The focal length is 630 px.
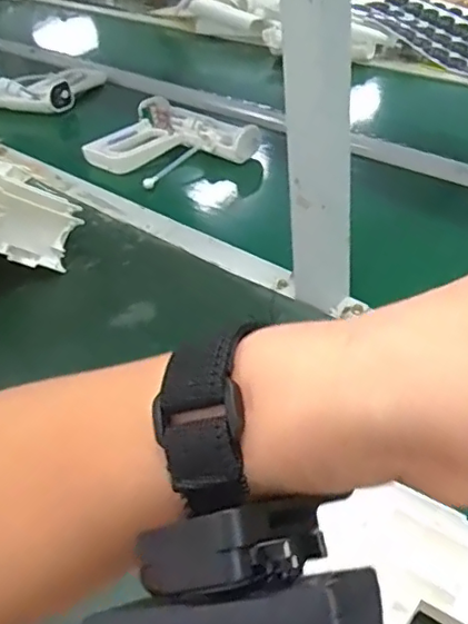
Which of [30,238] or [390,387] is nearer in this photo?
[390,387]

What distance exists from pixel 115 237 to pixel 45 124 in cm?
52.2

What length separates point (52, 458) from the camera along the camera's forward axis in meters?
0.214

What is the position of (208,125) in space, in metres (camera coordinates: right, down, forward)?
(-0.040, -0.292, 0.966)

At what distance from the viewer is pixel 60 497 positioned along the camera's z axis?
0.215 m

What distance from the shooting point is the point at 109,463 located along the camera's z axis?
0.713 ft

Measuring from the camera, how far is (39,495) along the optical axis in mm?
214

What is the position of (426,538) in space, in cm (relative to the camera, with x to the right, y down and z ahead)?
(12.5, 14.6, 41.2)

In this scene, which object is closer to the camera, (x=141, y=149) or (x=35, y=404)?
(x=35, y=404)

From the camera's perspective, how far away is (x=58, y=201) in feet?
2.387

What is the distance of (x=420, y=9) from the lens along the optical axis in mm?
1339

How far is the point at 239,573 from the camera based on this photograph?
0.483 ft

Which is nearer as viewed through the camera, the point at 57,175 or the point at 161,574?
the point at 161,574

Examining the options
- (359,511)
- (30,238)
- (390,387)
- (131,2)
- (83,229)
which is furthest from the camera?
(131,2)

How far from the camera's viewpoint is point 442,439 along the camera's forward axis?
0.135 m

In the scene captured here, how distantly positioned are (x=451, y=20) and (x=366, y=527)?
1228mm

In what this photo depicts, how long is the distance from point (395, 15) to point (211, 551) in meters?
1.408

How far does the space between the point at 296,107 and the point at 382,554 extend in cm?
34.0

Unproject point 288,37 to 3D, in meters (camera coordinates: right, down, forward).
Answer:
(0.042, -0.210, 0.465)

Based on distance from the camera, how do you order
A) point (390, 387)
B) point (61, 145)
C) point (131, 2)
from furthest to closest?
point (131, 2)
point (61, 145)
point (390, 387)

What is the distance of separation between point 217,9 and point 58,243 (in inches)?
40.12

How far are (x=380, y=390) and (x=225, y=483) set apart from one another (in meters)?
0.047

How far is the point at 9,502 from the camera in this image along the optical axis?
0.695ft
